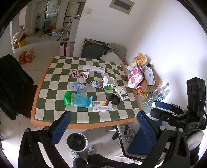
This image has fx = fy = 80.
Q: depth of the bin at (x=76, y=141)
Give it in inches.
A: roughly 33.3 in
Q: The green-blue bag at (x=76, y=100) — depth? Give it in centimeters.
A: roughly 48.4 cm
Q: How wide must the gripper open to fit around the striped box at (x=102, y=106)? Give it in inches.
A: roughly 2.8 in
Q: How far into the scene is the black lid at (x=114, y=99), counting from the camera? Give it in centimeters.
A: roughly 63.4 cm
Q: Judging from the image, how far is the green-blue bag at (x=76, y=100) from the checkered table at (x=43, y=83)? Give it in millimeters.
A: roughly 321 mm
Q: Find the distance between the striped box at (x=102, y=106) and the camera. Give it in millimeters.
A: roughly 561 mm
